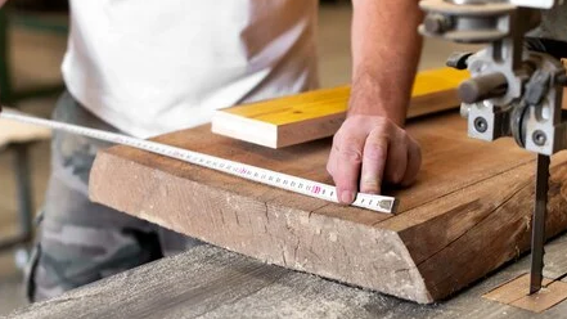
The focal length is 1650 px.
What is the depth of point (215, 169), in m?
2.040
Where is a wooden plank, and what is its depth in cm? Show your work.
Location: (324, 112)
Edge pixels: (211, 130), (466, 76)
Size in the image = √((466 − 211)² + (130 − 76)²) = 261 px
Actual size ≈ 33.9 cm
Depth = focal length × actual size / size in the image = 1650 × 33.9 / 261 = 214.3 cm
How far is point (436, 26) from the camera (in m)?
1.693
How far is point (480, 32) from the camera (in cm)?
168.6
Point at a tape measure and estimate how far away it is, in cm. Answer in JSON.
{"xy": [206, 160], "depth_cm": 205.3}
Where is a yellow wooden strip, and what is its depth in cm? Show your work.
Location: (333, 99)
Edge pixels: (225, 112), (467, 76)
Size in the image = √((467 − 225)² + (112 − 76)²) = 245 px
Actual size ≈ 32.7 cm
Depth = focal length × actual size / size in the image = 1650 × 32.7 / 245 = 220.2 cm
